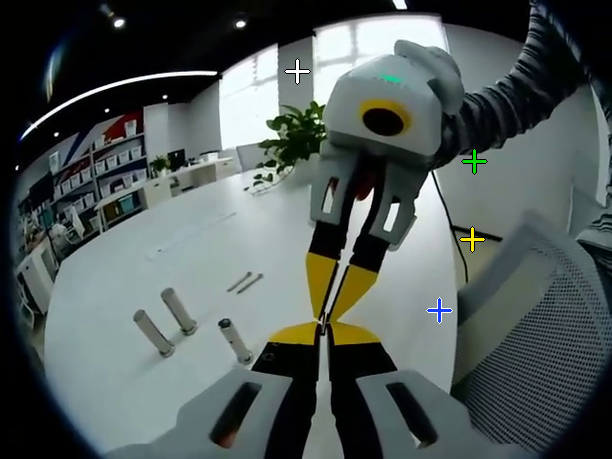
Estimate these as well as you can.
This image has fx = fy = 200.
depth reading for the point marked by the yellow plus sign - 5.6 feet
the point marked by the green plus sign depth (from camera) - 5.1 feet
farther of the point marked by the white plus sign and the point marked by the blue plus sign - the point marked by the white plus sign
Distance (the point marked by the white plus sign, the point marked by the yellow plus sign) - 10.2 feet
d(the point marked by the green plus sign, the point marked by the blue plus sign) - 7.1 feet
